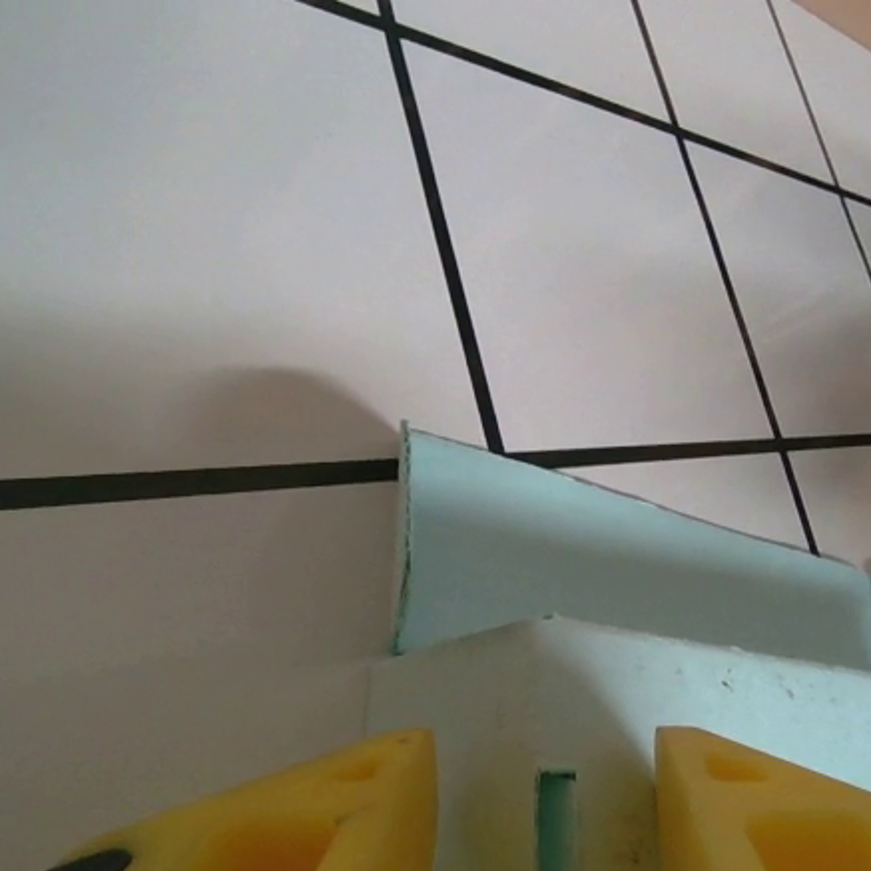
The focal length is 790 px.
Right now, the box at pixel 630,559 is 77 millimetres from the gripper tips.
